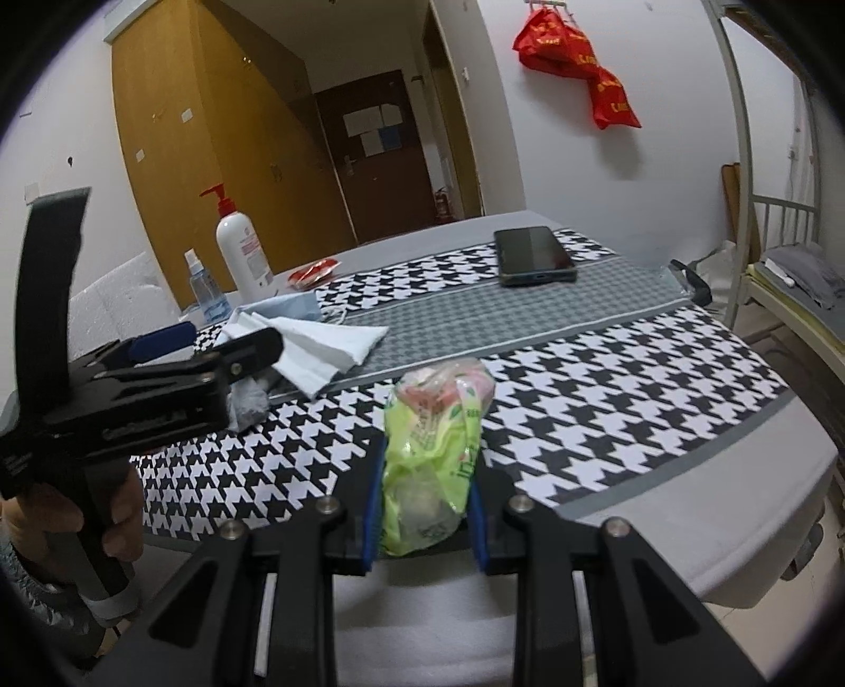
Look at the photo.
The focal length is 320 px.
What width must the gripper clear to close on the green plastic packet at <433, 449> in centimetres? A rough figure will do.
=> 3 centimeters
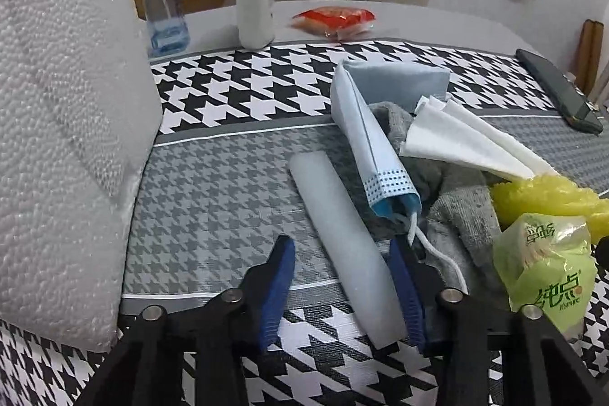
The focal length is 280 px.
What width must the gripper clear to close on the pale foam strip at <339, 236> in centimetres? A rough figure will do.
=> 2 centimeters
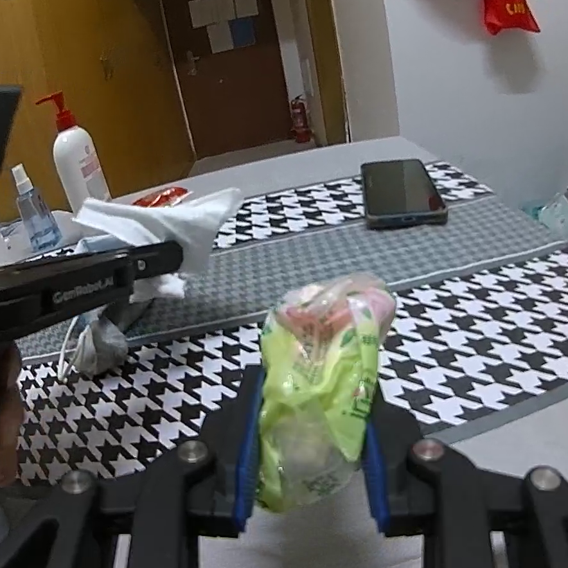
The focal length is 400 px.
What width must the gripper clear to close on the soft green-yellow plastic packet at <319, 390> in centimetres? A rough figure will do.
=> 3 centimeters
